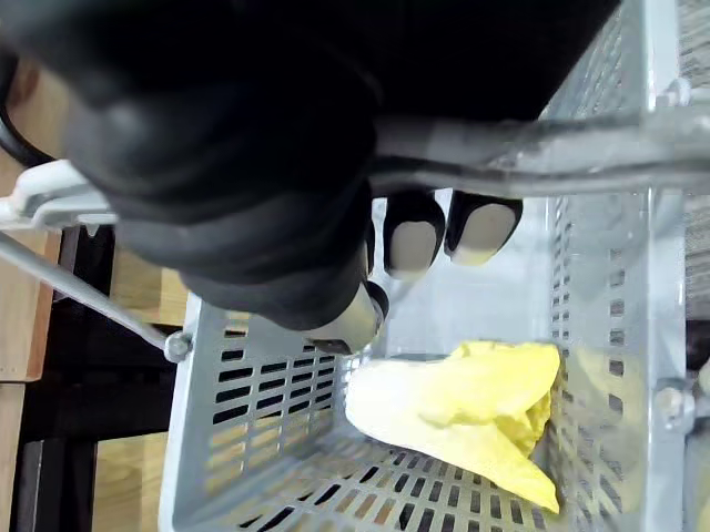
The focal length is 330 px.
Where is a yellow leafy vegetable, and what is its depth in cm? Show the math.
Pixel: (472, 409)
Edge pixels: (356, 427), (543, 427)
Span in the image = 543 - 356 = 187 px
True span ≈ 15.8 cm
Depth = focal length * true span / span in the image = 330 * 15.8 / 187 = 27.9 cm
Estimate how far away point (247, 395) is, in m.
0.265
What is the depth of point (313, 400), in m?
0.335
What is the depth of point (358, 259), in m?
0.073
